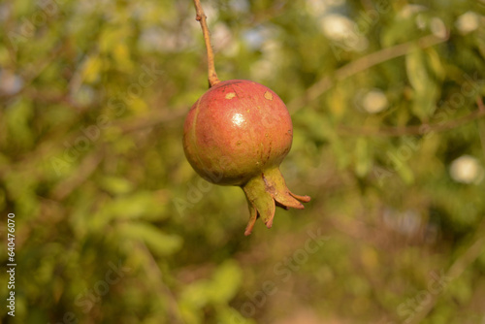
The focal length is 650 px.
Input: State how much farther from the camera the point at 337,74 is than the pomegranate at 243,144. [centimeters] Roughly is fine.
Output: 20cm.
Input: Give the depth of the green leaf at 151,237 relative to the camera. [centimeters] Roughly is fine.
Output: 53cm.
Input: Is the point at 117,104 located more distant from the camera compared to the point at 222,149?
Output: Yes.
Input: Range to the point at 95,149 (centimeters)? Roughly is fine.
Output: 60cm.
Input: The green leaf at 151,237 and the pomegranate at 243,144: distance (centimeters)? Roughly is fine.
Output: 22cm.
